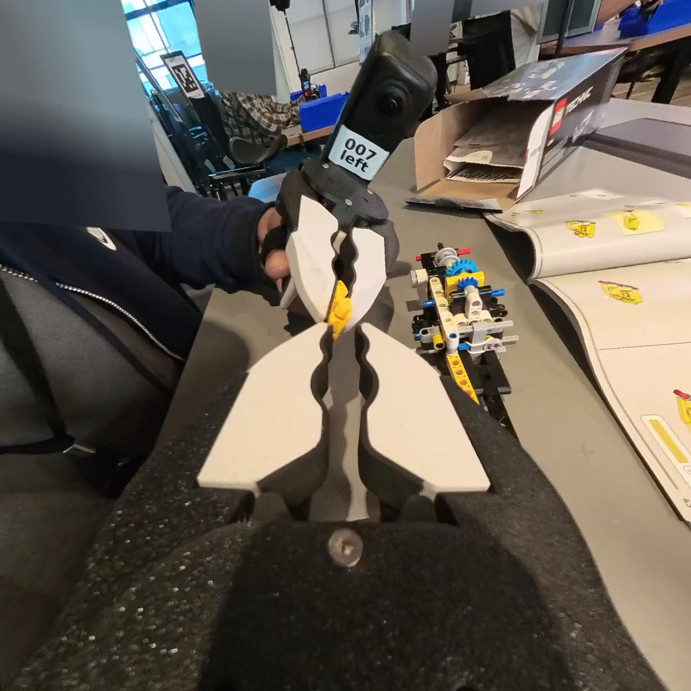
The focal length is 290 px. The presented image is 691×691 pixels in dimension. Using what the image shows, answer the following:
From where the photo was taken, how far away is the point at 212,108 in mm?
2023

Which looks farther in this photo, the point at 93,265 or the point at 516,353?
the point at 93,265

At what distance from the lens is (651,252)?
0.227m

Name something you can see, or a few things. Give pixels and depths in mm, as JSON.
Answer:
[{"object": "half-built model", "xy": [463, 310], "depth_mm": 196}, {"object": "open instruction booklet", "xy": [617, 336], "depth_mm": 186}]

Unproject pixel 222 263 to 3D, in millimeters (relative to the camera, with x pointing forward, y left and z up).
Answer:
(319, 135, 90)

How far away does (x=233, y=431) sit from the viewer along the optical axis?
0.075 meters

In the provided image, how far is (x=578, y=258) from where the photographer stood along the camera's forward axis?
23.6 cm

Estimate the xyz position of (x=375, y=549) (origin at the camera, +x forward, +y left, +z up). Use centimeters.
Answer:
(5.0, -0.5, -3.5)

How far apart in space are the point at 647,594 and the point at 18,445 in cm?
30.8

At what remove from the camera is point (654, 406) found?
164 mm

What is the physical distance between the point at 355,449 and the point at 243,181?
600mm

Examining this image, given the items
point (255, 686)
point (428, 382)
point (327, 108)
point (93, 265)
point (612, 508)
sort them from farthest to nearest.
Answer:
point (327, 108) > point (93, 265) > point (612, 508) > point (428, 382) > point (255, 686)

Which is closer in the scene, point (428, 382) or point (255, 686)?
point (255, 686)

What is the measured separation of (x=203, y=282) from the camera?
355 millimetres

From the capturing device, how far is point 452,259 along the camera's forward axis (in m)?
0.241

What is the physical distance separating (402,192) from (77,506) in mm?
517

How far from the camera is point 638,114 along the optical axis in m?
0.483

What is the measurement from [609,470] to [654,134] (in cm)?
55.1
